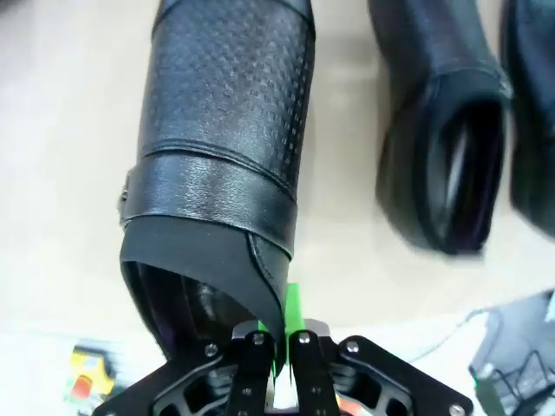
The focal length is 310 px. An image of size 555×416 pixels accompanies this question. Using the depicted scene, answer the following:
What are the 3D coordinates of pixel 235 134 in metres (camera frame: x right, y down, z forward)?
(-0.014, -0.026, 0.099)

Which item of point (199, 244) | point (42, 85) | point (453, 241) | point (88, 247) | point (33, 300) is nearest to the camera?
point (199, 244)

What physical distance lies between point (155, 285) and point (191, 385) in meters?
0.050

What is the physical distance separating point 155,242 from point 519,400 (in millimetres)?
3136

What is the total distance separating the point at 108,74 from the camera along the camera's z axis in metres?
0.200

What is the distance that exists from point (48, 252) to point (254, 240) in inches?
11.13

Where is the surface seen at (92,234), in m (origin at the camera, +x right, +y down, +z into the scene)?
(-0.171, 0.018, 0.256)

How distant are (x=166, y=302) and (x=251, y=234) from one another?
2.27 inches

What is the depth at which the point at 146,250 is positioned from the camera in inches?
3.50

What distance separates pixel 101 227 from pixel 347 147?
221 mm

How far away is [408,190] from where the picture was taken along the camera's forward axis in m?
0.171

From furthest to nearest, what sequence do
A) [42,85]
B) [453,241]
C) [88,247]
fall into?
[88,247], [42,85], [453,241]

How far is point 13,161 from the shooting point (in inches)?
8.69

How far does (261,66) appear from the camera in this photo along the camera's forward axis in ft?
0.340

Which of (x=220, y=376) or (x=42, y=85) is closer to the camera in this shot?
(x=220, y=376)

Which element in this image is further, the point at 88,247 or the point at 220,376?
the point at 88,247

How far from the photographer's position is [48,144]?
218 mm

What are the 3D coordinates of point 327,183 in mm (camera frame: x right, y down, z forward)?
(39, -25, 246)

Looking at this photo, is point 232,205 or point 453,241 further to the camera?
point 453,241

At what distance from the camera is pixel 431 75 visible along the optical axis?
0.442 ft

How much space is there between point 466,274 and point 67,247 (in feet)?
1.357

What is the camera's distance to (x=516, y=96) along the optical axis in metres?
0.202

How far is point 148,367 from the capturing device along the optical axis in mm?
525
